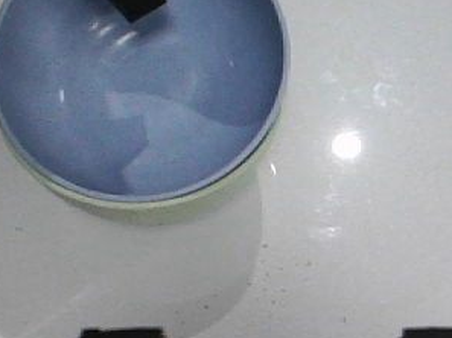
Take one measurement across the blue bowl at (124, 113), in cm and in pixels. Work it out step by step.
Physical size ≈ 13.4 cm
Opposite edges: (5, 136), (274, 1)
Size in pixels = √((274 − 5)² + (136 − 1)²) = 301 px
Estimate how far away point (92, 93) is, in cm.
37.9
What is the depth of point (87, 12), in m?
0.37
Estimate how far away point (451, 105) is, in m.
0.42
